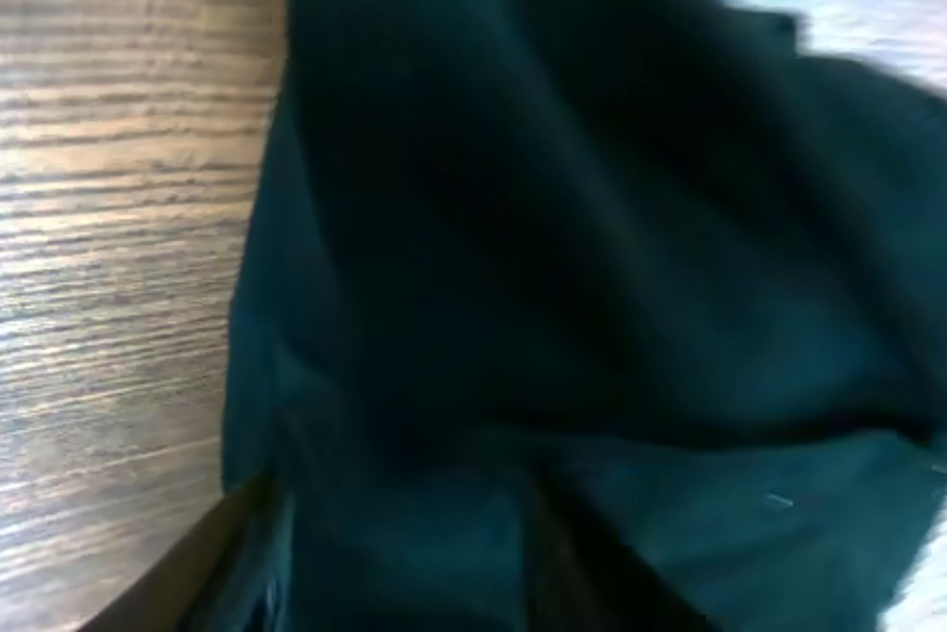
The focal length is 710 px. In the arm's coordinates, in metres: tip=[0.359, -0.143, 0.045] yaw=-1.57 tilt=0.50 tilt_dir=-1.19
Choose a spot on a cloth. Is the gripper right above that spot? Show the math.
Cloth: at (659, 261)
Going straight down, the gripper lands at: (284, 341)
Error right in the picture ≈ 0.094 m
Error up in the picture ≈ 0.007 m
Picture right, in the arm's axes = (cos(yaw), sin(yaw)) = (cos(-1.57), sin(-1.57)) = (0.001, -1.000)
Picture up, in the arm's axes = (-sin(yaw), cos(yaw)) = (1.000, 0.001)
Move = error right · picture right + error up · picture up = 0.094 · (0.001, -1.000) + 0.007 · (1.000, 0.001) = (0.007, -0.094) m
Goal = tip + move = (0.359, -0.143) + (0.007, -0.094) = (0.366, -0.237) m
Length of the move = √(0.007² + (-0.094)²) = 0.094 m
Lined up (within 0.02 m)? 0.094 ≥ 0.02, so no
